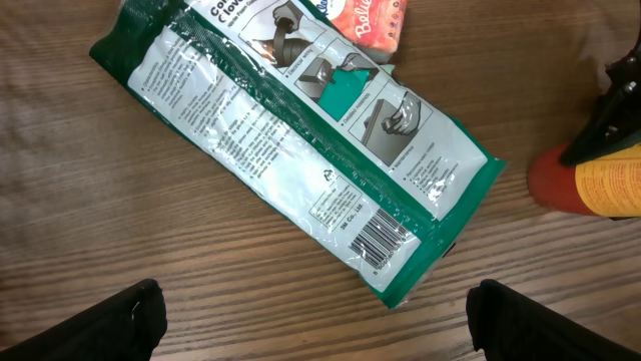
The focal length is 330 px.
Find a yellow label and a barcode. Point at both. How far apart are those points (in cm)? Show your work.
Yellow label: at (608, 175), depth ≈ 22.7 cm
Barcode: at (382, 237), depth ≈ 23.1 cm
Offset in the image plane ≈ 16.5 cm
Depth offset = 23.1 − 22.7 = 0.4 cm
Total distance = √(offset in the image plane² + depth offset²) = √(16.5² + 0.4²) = 16.5 cm
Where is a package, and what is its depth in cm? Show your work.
Location: (351, 154)
Edges: (242, 180), (352, 46)
Span in pixels = √((352 − 242)² + (180 − 46)²) = 173 px
True span ≈ 12.0 cm
Distance from the camera = focal length × true span ÷ span in pixels = 330 × 12.0 ÷ 173 = 22.9 cm
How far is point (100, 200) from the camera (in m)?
0.238
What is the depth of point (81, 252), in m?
0.234
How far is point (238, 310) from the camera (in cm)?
24.7
